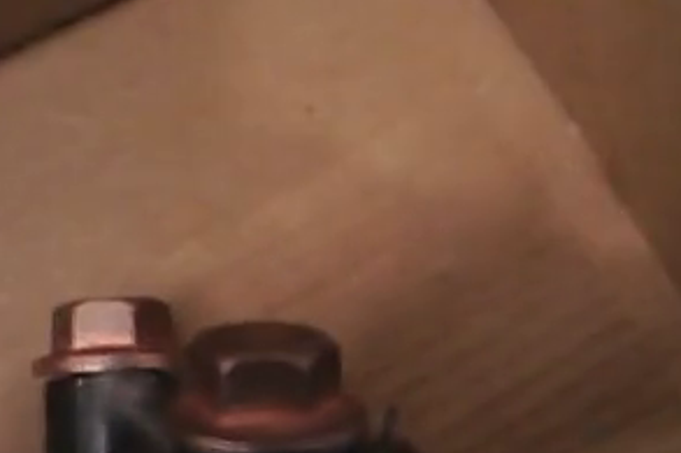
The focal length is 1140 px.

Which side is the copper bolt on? Left.
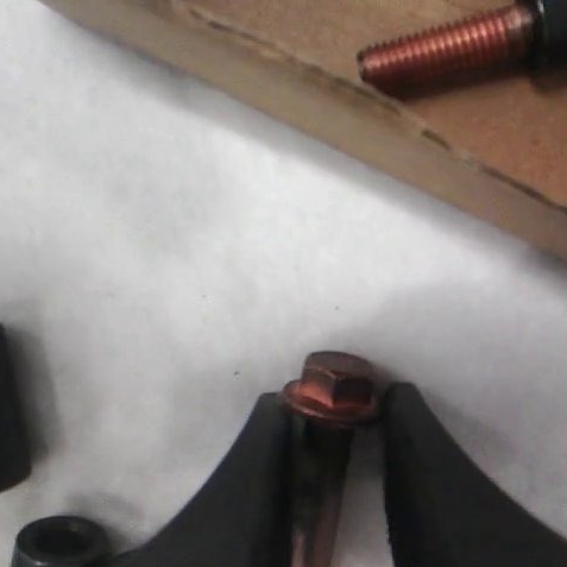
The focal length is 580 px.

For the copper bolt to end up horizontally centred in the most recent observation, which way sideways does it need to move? Left.
